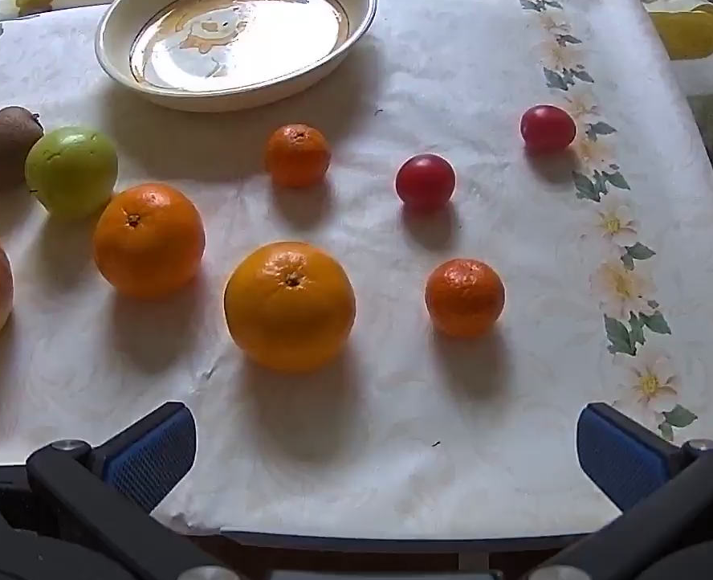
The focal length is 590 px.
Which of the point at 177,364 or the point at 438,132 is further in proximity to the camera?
the point at 438,132

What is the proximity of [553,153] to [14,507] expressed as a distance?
334 mm

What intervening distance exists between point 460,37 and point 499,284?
22.3 cm

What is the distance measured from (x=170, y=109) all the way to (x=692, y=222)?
32.9 centimetres

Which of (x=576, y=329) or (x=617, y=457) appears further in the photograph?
(x=576, y=329)

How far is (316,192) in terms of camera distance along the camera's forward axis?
0.327m

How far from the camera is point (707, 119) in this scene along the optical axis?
1.727 ft

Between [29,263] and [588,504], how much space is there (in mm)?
314

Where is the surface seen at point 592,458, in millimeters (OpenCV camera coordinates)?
(51, 37, 120)

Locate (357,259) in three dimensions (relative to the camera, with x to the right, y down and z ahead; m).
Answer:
(0.001, -0.015, 0.304)

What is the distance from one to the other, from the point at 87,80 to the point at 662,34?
1.910 ft

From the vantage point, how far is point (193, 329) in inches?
11.22

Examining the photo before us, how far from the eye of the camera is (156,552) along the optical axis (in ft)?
0.206

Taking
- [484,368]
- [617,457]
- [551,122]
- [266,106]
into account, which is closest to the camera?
[617,457]

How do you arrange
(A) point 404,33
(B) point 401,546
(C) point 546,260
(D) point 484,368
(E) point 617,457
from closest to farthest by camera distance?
(E) point 617,457 → (B) point 401,546 → (D) point 484,368 → (C) point 546,260 → (A) point 404,33

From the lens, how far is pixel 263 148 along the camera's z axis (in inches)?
13.54

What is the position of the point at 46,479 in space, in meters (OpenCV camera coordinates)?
(-0.045, 0.028, 0.076)

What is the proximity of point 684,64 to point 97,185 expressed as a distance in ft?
1.890

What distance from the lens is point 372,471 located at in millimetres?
248

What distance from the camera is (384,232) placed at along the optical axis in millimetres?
313

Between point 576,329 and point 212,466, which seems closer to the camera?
point 212,466

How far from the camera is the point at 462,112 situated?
359 mm

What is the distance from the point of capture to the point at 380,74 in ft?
1.235
